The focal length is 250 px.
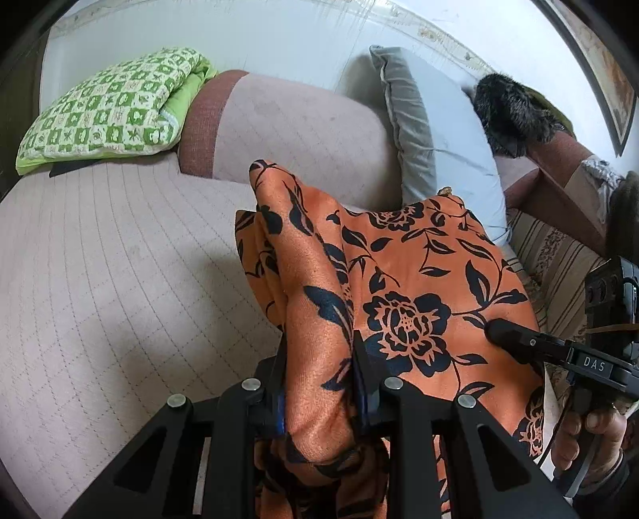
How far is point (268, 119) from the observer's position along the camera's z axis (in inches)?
18.31

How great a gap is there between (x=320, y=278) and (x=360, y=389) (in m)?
0.05

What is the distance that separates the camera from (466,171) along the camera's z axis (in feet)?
1.63

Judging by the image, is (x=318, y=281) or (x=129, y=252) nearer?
(x=318, y=281)

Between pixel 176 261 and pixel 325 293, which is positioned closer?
pixel 325 293

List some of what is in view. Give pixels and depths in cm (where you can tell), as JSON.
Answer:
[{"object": "grey pillow", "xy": [442, 143], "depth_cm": 45.8}, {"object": "orange floral garment", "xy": [414, 280], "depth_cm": 18.9}, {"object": "green checked cushion", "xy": [116, 116]}, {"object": "quilted beige sofa seat", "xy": [119, 272], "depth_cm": 25.0}]

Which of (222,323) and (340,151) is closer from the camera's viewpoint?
(222,323)

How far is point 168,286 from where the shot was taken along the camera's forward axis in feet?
0.89

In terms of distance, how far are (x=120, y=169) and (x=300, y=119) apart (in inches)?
16.47

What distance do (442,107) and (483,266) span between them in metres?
0.55

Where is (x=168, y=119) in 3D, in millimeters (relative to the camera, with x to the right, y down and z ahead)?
(-308, -316, 367)

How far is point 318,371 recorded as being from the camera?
8.4cm

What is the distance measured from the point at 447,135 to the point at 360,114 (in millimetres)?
221

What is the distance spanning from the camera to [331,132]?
1.654 ft

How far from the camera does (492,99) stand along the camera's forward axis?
542 millimetres

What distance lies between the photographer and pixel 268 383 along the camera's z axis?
0.264 feet

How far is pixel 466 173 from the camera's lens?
497mm

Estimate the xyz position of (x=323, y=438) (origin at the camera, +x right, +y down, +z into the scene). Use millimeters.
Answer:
(2, 60, 75)
